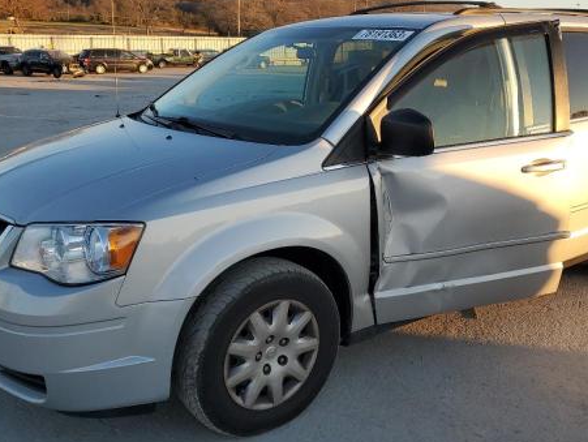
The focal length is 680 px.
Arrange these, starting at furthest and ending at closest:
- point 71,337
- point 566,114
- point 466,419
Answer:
point 566,114
point 466,419
point 71,337

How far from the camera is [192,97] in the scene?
4030mm

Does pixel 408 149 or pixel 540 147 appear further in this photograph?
pixel 540 147

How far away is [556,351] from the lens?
150 inches

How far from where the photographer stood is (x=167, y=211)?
264 cm

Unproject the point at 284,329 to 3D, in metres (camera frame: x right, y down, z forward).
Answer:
(-0.04, 0.47, 2.96)

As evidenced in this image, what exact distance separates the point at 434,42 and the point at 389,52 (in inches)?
9.8

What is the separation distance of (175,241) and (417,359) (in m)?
1.71

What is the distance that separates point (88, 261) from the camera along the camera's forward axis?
8.49ft

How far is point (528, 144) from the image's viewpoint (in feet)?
11.9

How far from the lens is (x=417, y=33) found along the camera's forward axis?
3.42 metres

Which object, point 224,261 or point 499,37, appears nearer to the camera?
point 224,261

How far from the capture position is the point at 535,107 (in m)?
3.72

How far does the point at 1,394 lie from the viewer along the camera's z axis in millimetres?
3362

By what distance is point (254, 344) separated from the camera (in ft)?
9.51

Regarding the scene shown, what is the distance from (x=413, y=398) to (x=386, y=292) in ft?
1.78

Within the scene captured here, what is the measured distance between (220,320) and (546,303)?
269 centimetres

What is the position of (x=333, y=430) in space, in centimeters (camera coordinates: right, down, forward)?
(18, 94, 304)

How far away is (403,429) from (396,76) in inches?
65.3

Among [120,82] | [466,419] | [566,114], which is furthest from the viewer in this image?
[120,82]

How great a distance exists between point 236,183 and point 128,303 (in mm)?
639

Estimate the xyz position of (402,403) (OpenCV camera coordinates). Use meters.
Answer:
(0.52, 0.88, 3.26)
